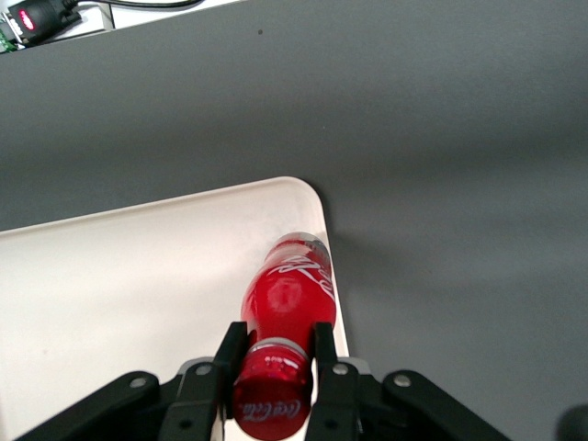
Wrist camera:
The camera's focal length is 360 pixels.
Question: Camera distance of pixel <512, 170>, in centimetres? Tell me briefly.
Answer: The distance between the lens and pixel <512, 170> is 32.2 cm.

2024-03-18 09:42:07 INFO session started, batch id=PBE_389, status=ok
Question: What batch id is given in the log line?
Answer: PBE_389

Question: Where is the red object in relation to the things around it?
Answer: It is between the black gripper fingers, over the edge of the pale tray.

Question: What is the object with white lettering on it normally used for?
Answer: Holding a drink

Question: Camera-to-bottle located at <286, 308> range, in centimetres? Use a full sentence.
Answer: Relative to the camera, the bottle located at <286, 308> sits at a depth of 15.9 cm.

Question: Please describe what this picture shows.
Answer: A red Coca-Cola bottle is between two black gripper fingers, with a pale tray and a grey surface behind it.

